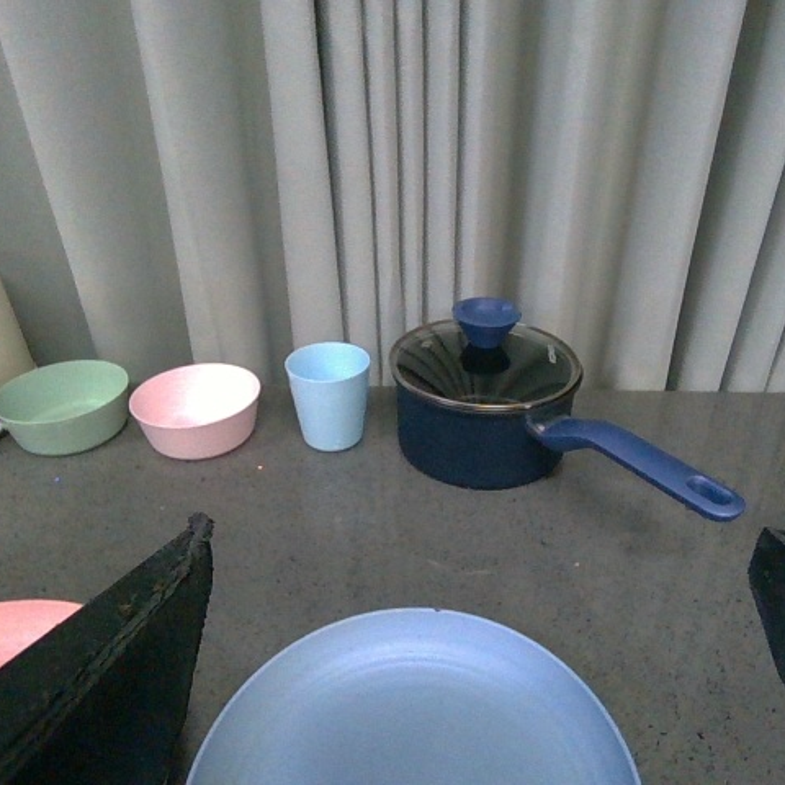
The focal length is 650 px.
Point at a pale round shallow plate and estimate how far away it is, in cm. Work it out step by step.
Pixel: (406, 695)
Edges: (234, 696), (596, 696)
Size in the image = 596 - 234 = 362 px
Real size ≈ 19.7 cm
Depth = focal length * real size / size in the image = 650 * 19.7 / 362 = 35.4 cm
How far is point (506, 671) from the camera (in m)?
0.385
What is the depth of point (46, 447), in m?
0.589
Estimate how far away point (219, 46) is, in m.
0.550
